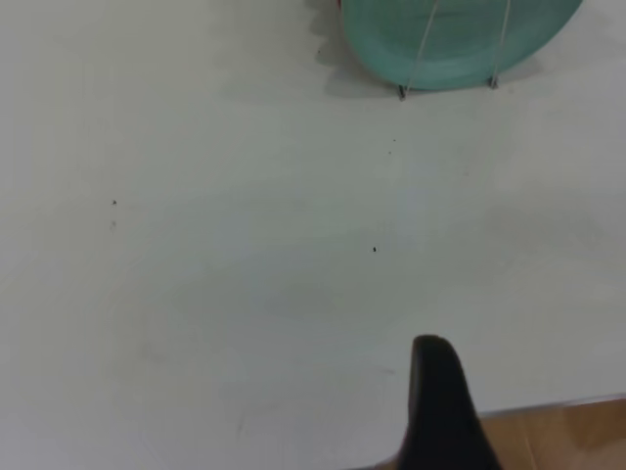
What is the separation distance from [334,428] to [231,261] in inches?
5.82

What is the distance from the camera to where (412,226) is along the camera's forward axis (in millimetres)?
476

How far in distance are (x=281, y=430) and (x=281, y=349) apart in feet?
0.185

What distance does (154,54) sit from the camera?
0.567m

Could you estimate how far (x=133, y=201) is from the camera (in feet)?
1.619

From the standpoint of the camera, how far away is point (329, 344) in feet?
1.422

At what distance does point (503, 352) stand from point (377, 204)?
5.87 inches

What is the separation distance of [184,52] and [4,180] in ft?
0.644

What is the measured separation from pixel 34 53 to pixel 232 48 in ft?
0.611

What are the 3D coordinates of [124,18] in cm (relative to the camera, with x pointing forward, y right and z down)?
(58.9, -19.0, -21.8)

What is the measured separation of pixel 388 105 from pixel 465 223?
133 millimetres

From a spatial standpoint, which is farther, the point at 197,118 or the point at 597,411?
the point at 197,118

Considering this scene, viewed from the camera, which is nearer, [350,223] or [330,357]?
[330,357]

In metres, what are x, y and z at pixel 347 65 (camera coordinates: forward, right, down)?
(0.556, 0.026, -0.164)

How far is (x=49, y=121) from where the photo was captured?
53.3 centimetres

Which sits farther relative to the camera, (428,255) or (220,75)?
(220,75)

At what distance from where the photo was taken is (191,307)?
0.449m

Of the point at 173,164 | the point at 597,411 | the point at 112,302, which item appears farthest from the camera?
the point at 173,164

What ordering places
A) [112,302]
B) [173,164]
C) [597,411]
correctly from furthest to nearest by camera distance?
[173,164] → [112,302] → [597,411]

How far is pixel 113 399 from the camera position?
419mm

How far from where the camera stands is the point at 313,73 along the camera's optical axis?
55.2cm

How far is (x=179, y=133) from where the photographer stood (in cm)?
52.4

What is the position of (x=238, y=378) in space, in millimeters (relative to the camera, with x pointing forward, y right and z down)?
(424, -58, 96)
